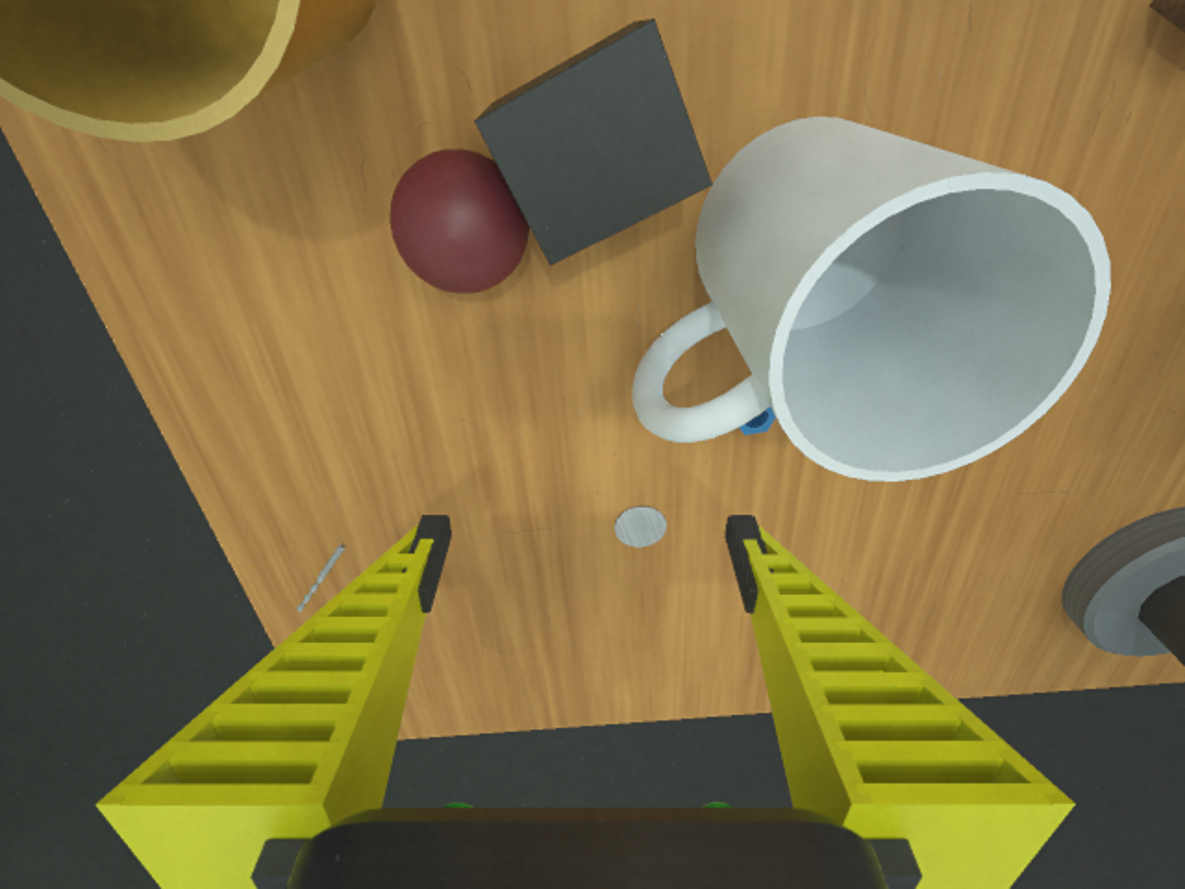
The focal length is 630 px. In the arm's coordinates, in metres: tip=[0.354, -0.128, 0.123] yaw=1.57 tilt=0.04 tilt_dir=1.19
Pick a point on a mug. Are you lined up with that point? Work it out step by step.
Mug: pixel (893, 310)
Spot straight below the gripper: (580, 360)
Gap right in the picture: about 0.108 m
Gap up in the picture: about 0.028 m
Picture right, in the arm's axes = (cos(yaw), sin(yaw)) = (cos(1.57), sin(1.57)) = (0.001, 1.000)
Picture up, in the arm's axes = (-sin(yaw), cos(yaw)) = (-1.000, 0.001)
Move = gap right * picture right + gap up * picture up = 0.108 * (0.001, 1.000) + 0.028 * (-1.000, 0.001) = (-0.028, 0.108) m
Target = tip + move = (0.354, -0.128) + (-0.028, 0.108) = (0.326, -0.020) m
Distance to move = sqrt((-0.028)^2 + 0.108^2) = 0.112 m
Lined up (within 0.02 m)? 0.112 >= 0.02, so no
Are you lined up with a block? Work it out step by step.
Block: pixel (597, 141)
Spot straight below the gripper: (580, 360)
Gap right in the picture: about 0.004 m
Gap up in the picture: about 0.085 m
Picture right, in the arm's axes = (cos(yaw), sin(yaw)) = (cos(1.57), sin(1.57)) = (0.001, 1.000)
Picture up, in the arm's axes = (-sin(yaw), cos(yaw)) = (-1.000, 0.001)
Move = gap right * picture right + gap up * picture up = 0.004 * (0.001, 1.000) + 0.085 * (-1.000, 0.001) = (-0.085, 0.004) m
Target = tip + move = (0.354, -0.128) + (-0.085, 0.004) = (0.269, -0.124) m
Distance to move = sqrt((-0.085)^2 + 0.004^2) = 0.085 m
Lined up (within 0.02 m)? 0.085 >= 0.02, so no
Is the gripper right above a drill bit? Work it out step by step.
Drill bit: pixel (323, 575)
Spot straight below the gripper: (580, 360)
Gap right in the picture: about -0.125 m
Gap up in the picture: about -0.110 m
Picture right, in the arm's axes = (cos(yaw), sin(yaw)) = (cos(1.57), sin(1.57)) = (0.001, 1.000)
Picture up, in the arm's axes = (-sin(yaw), cos(yaw)) = (-1.000, 0.001)
Move = gap right * picture right + gap up * picture up = -0.125 * (0.001, 1.000) + (-0.110) * (-1.000, 0.001) = (0.110, -0.125) m
Target = tip + move = (0.354, -0.128) + (0.110, -0.125) = (0.464, -0.253) m
Distance to move = sqrt(0.110^2 + (-0.125)^2) = 0.167 m
Lined up (within 0.02 m)? 0.167 >= 0.02, so no
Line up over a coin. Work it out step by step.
Coin: pixel (639, 526)
Spot straight below the gripper: (580, 360)
Gap right in the picture: about 0.027 m
Gap up in the picture: about -0.086 m
Picture right, in the arm's axes = (cos(yaw), sin(yaw)) = (cos(1.57), sin(1.57)) = (0.001, 1.000)
Picture up, in the arm's axes = (-sin(yaw), cos(yaw)) = (-1.000, 0.001)
Move = gap right * picture right + gap up * picture up = 0.027 * (0.001, 1.000) + (-0.086) * (-1.000, 0.001) = (0.086, 0.027) m
Target = tip + move = (0.354, -0.128) + (0.086, 0.027) = (0.440, -0.101) m
Distance to move = sqrt(0.086^2 + 0.027^2) = 0.090 m
Lined up already (within 0.02 m)? 0.090 >= 0.02, so no
